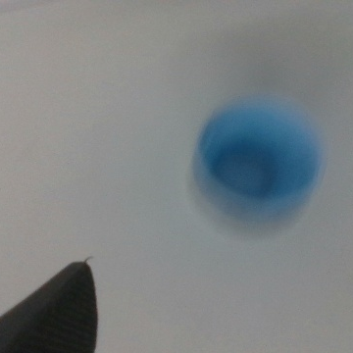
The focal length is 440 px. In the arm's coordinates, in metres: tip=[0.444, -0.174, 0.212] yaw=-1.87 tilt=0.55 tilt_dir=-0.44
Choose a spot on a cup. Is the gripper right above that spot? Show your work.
Cup: pixel (258, 166)
Spot straight below the gripper: (206, 264)
Error right in the picture ~ 0.041 m
Error up in the picture ~ 0.069 m
Picture right, in the arm's axes = (cos(yaw), sin(yaw)) = (cos(-1.87), sin(-1.87)) = (-0.295, -0.956)
Picture up, in the arm's axes = (-sin(yaw), cos(yaw)) = (0.956, -0.295)
Move = error right * picture right + error up * picture up = 0.041 * (-0.295, -0.956) + 0.069 * (0.956, -0.295) = (0.054, -0.060) m
New position = tip + move = (0.444, -0.174) + (0.054, -0.060) = (0.498, -0.234) m
Distance to move = sqrt(0.054**2 + (-0.060)**2) = 0.081 m
Lined up (within 0.02 m)? 0.081 >= 0.02, so no
